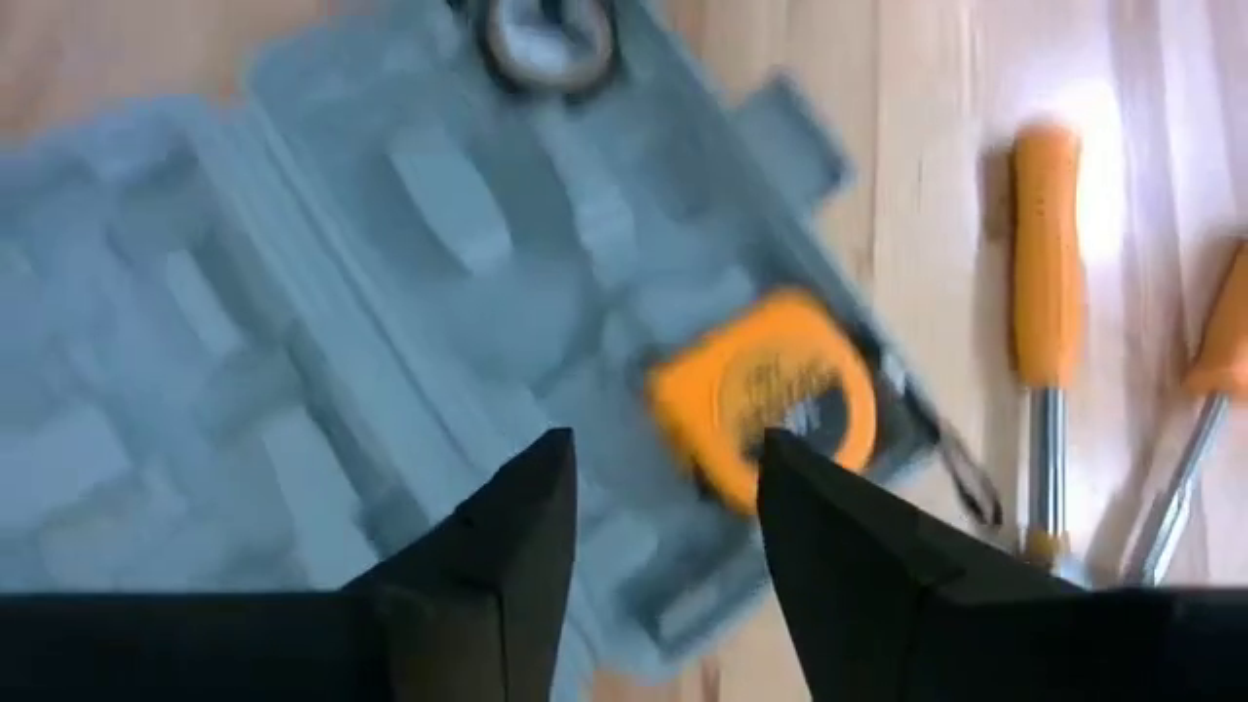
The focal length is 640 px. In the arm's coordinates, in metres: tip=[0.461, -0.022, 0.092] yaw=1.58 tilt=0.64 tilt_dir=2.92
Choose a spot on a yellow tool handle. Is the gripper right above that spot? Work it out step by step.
Yellow tool handle: pixel (1219, 369)
Going straight down, the gripper lands at: (613, 481)
Error right in the image ≈ 0.228 m
Error up in the image ≈ 0.043 m
Image right, in the arm's axes = (cos(yaw), sin(yaw)) = (cos(1.58), sin(1.58)) = (-0.009, 1.000)
Image up, in the arm's axes = (-sin(yaw), cos(yaw)) = (-1.000, -0.009)
Move = error right × image right + error up × image up = 0.228 × (-0.009, 1.000) + 0.043 × (-1.000, -0.009) = (-0.045, 0.228) m
Goal = tip + move = (0.461, -0.022) + (-0.045, 0.228) = (0.416, 0.206) m
Length of the move = √((-0.045)² + 0.228²) = 0.232 m
Lined up (within 0.02 m)? 0.232 ≥ 0.02, so no
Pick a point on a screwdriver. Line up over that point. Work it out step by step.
Screwdriver: pixel (1046, 264)
Going straight down, the gripper lands at: (613, 481)
Error right in the image ≈ 0.158 m
Error up in the image ≈ 0.078 m
Image right, in the arm's axes = (cos(yaw), sin(yaw)) = (cos(1.58), sin(1.58)) = (-0.009, 1.000)
Image up, in the arm's axes = (-sin(yaw), cos(yaw)) = (-1.000, -0.009)
Move = error right × image right + error up × image up = 0.158 × (-0.009, 1.000) + 0.078 × (-1.000, -0.009) = (-0.079, 0.157) m
Goal = tip + move = (0.461, -0.022) + (-0.079, 0.157) = (0.382, 0.135) m
Length of the move = √((-0.079)² + 0.157²) = 0.176 m
Lined up before the move (within 0.02 m)? 0.176 ≥ 0.02, so no
